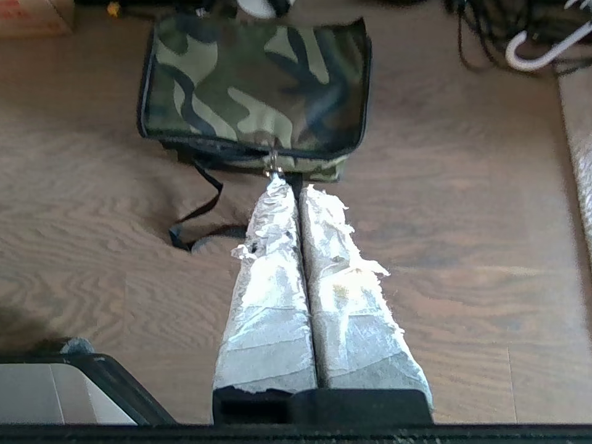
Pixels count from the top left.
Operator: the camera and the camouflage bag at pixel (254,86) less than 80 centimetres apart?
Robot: yes
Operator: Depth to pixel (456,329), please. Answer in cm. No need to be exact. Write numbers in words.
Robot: sixty-four centimetres
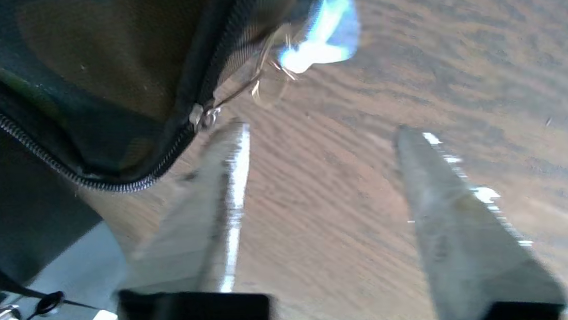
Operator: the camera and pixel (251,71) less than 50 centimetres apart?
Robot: yes
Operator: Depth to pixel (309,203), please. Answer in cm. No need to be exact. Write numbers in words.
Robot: thirty-five centimetres
